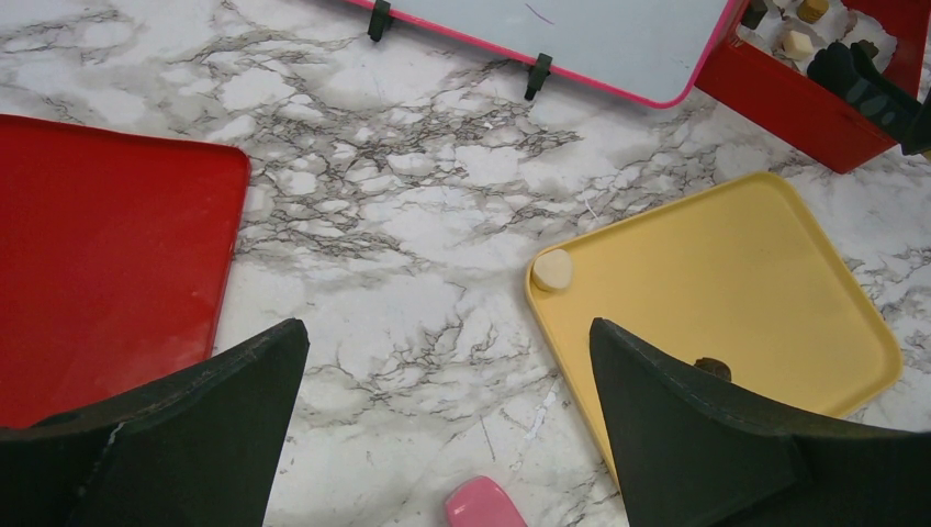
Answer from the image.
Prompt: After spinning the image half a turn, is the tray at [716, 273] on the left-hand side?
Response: yes

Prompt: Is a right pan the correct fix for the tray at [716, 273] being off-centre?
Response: yes

